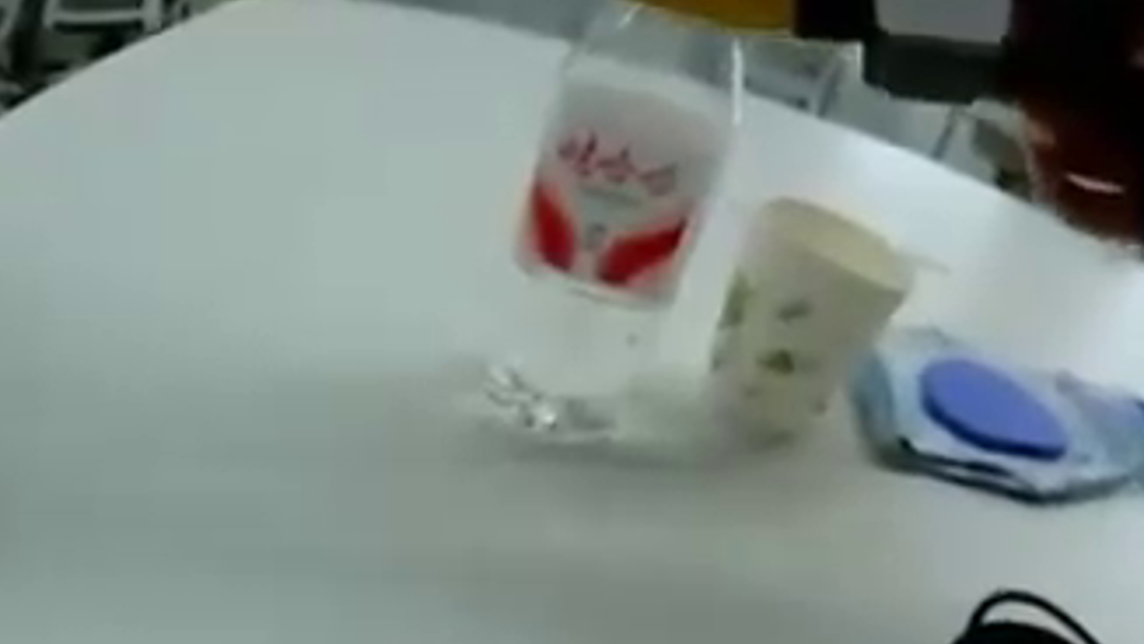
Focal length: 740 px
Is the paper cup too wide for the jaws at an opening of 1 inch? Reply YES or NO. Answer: YES
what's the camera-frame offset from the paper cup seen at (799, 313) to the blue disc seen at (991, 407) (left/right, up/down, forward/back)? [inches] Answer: 5.4 right / 1.4 down / 4.2 forward
